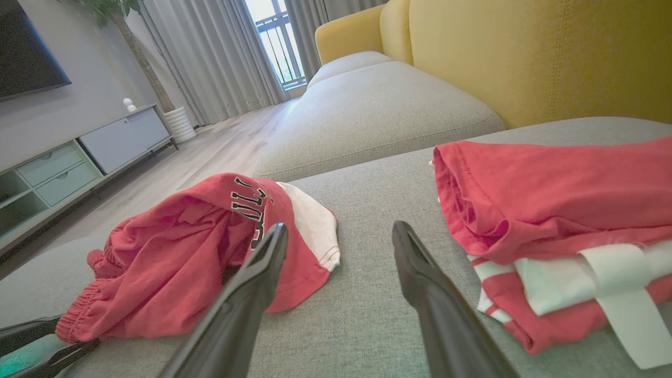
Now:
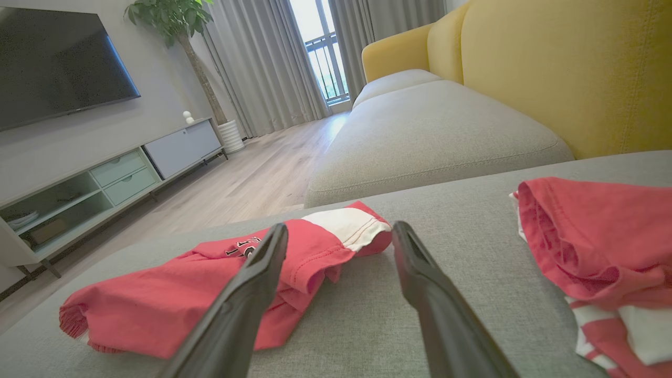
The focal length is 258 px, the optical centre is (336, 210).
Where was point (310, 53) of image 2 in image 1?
[261, 34]
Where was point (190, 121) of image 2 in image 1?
[132, 109]
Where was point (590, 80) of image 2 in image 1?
[518, 53]
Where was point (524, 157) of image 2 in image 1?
[460, 131]
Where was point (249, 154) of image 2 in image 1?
[201, 143]
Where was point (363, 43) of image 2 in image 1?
[317, 24]
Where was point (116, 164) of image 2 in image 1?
[47, 160]
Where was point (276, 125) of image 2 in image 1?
[230, 111]
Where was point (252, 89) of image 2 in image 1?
[201, 73]
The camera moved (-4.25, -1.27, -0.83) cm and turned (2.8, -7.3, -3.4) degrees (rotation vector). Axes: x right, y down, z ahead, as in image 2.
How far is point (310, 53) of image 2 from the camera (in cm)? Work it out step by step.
In image 1: (261, 34)
Lens distortion: small
Corrected for the turn = (261, 34) rotated by (-2.8, 7.3, 3.4) degrees = (307, 53)
Shift in x = 307 - 310 = -3 px, too small to triangulate
Depth ≈ 346.0 cm
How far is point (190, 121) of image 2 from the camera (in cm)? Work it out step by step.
In image 1: (132, 109)
Lens distortion: small
Corrected for the turn = (132, 109) rotated by (-2.8, 7.3, 3.4) degrees = (189, 121)
Shift in x = 189 - 190 = -1 px, too small to triangulate
Depth ≈ 284.9 cm
